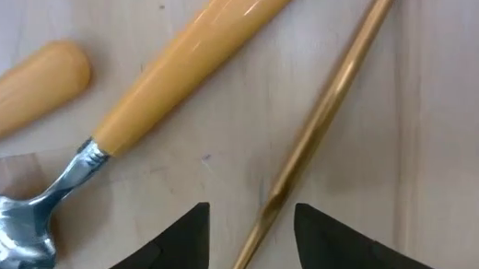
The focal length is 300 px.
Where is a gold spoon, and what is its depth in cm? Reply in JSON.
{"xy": [345, 72], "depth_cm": 10.3}
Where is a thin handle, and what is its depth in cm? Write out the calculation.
Pixel: (235, 14)
Endpoints: (171, 42), (204, 77)
Size in pixels = √((204 - 171)² + (77 - 42)²) = 48 px
Physical size ≈ 1.5 cm
Distance = focal length × physical size / size in pixels = 300 × 1.5 / 48 = 9.4 cm
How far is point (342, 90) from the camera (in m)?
0.105
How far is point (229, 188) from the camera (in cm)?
11.9
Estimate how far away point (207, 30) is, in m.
0.097
